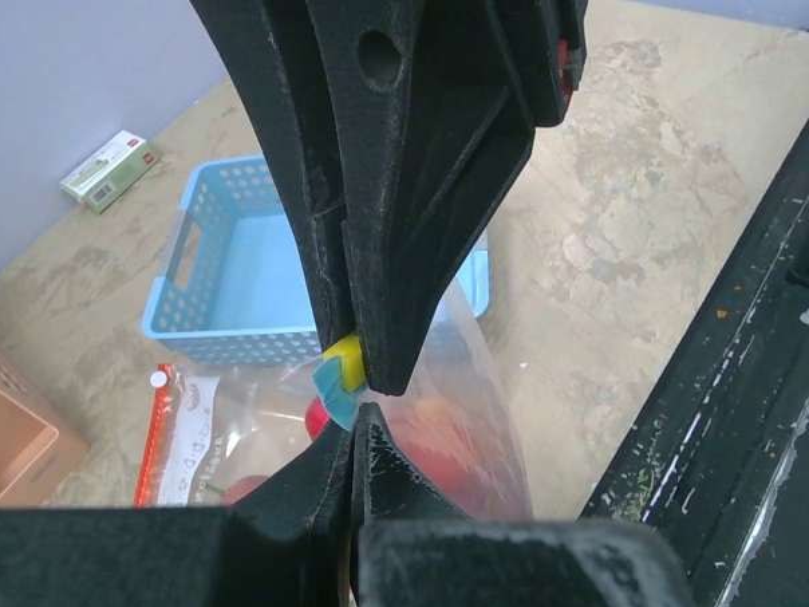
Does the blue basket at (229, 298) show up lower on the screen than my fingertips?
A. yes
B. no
B. no
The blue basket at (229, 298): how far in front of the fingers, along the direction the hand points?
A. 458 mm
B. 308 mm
B. 308 mm
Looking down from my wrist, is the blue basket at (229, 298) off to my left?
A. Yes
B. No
A. Yes
